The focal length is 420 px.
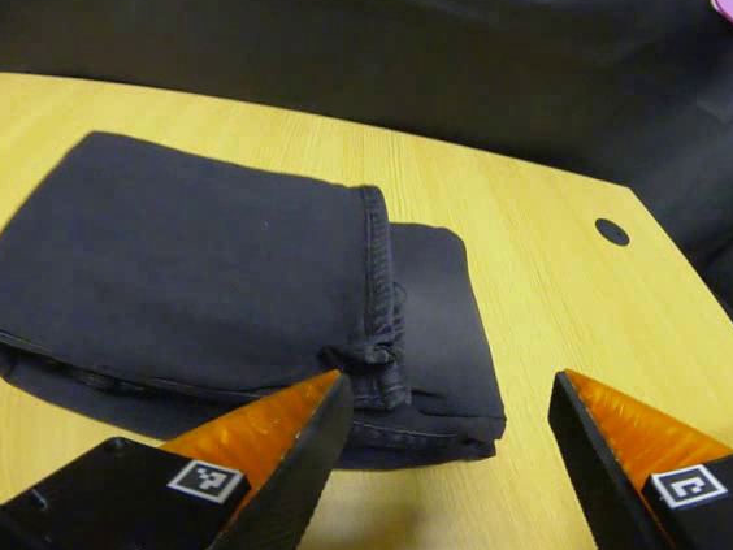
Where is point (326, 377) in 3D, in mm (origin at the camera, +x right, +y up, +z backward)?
(-15, -41, -142)

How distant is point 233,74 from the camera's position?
369 mm

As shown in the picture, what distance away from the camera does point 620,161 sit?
497mm

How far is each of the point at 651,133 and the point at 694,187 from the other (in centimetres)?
19.7

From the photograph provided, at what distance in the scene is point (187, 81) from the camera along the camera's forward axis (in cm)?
37.2

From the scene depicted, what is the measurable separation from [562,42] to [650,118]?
21.0 centimetres

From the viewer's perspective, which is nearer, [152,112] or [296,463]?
[296,463]

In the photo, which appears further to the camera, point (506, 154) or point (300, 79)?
point (506, 154)

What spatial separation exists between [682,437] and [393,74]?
415 mm

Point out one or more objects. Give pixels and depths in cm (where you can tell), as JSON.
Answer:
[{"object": "wooden table", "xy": [545, 289], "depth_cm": 33.1}, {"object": "dark jeans", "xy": [207, 289]}, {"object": "black booth cloth", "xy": [416, 29], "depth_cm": 32.9}]

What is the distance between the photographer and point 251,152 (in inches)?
14.21

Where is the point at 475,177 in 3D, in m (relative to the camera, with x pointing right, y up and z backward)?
(0.116, 0.120, -0.428)

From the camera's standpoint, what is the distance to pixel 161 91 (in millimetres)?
377

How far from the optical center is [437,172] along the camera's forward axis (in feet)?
1.370

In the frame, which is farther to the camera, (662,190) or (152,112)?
(662,190)

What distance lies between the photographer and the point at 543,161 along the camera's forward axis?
1.626ft

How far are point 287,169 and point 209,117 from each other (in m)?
0.116

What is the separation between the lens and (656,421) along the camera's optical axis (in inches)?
3.46
